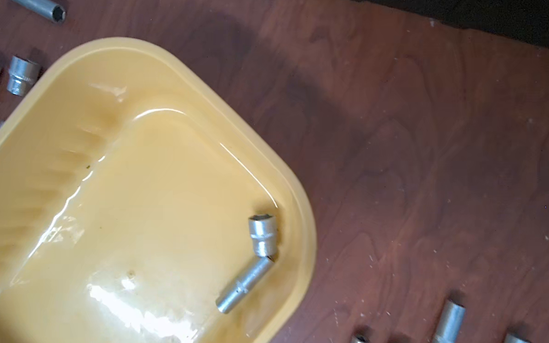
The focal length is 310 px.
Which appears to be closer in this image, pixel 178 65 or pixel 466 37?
pixel 178 65

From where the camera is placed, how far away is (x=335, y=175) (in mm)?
212

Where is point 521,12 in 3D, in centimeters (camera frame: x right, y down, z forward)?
(13.5, -8.0, 17.4)

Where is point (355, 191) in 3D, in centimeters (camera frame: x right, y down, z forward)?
(5.5, 1.3, 21.0)

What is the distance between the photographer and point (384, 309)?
20.4 cm

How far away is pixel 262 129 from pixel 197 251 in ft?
0.295

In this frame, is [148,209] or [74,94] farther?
[148,209]

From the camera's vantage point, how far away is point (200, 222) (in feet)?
0.693

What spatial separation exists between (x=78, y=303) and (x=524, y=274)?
0.999 ft

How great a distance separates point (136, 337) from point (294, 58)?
0.686 feet

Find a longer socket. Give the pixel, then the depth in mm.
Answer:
(245, 284), 200 mm

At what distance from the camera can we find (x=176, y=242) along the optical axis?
0.211 metres

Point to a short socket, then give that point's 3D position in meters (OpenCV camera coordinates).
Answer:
[263, 237], at (-0.007, 0.039, 0.194)

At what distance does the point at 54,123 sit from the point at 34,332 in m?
0.140

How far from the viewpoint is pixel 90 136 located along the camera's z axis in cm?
20.7

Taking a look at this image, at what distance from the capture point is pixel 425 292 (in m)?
0.203

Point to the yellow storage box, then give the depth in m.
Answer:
[38, 142], 0.177 m

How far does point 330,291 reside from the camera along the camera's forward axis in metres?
0.206

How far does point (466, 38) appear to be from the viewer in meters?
0.211

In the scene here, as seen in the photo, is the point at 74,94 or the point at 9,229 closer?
the point at 74,94
